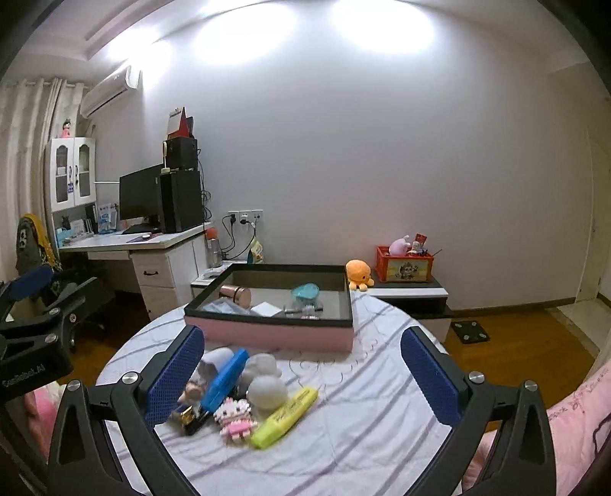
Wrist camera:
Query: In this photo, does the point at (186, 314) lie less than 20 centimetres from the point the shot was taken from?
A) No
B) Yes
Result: A
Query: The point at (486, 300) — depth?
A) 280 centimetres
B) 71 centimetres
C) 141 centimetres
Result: C
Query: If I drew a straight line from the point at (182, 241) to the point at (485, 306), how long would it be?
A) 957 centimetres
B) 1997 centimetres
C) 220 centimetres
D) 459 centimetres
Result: C
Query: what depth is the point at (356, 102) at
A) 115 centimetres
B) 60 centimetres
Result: A
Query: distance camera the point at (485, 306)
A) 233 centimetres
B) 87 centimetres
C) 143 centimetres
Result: C
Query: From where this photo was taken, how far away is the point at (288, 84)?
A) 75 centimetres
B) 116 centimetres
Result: B
